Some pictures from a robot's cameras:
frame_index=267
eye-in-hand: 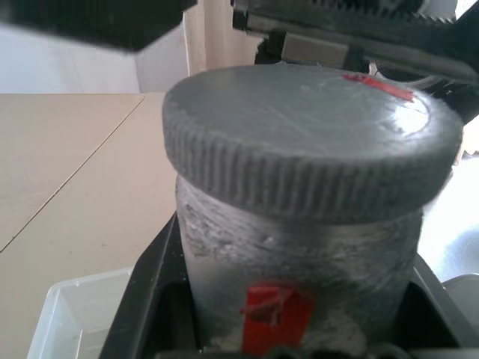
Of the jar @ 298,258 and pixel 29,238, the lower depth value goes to the jar @ 298,258.
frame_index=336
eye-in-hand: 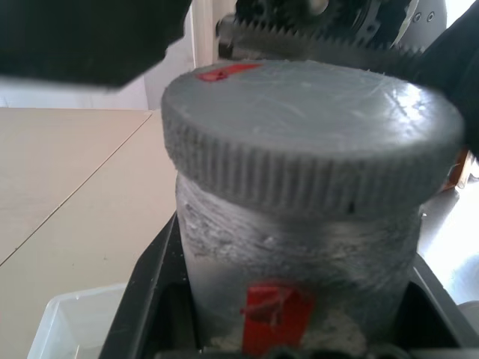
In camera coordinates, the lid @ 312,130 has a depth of 5.2 cm.
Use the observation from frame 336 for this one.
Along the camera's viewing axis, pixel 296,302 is 6.1 cm out.
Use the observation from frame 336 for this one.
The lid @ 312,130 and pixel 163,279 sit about 4.2 cm from each other.
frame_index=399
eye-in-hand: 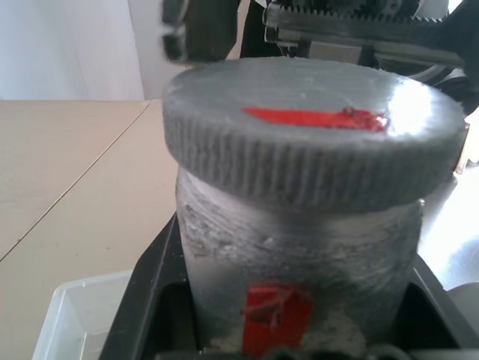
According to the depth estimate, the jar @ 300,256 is 5.7 cm from the camera.
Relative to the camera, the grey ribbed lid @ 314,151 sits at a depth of 4.7 cm.
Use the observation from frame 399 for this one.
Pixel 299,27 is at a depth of 8.8 cm.
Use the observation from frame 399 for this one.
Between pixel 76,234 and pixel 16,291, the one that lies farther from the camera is pixel 76,234.
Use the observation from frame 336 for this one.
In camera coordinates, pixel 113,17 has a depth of 6.8 cm.
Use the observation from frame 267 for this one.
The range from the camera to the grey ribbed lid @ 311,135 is 5.2 cm.
